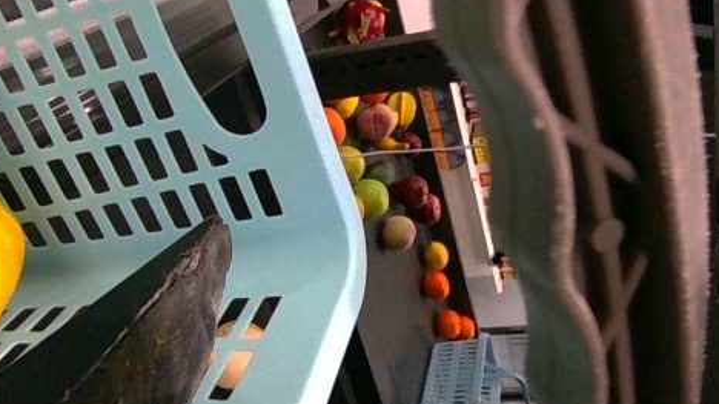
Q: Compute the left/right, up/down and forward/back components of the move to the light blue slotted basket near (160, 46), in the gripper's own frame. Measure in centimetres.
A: Left 11.7 centimetres; down 3.4 centimetres; forward 16.0 centimetres.
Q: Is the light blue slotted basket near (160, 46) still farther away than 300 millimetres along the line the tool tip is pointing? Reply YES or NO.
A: NO.
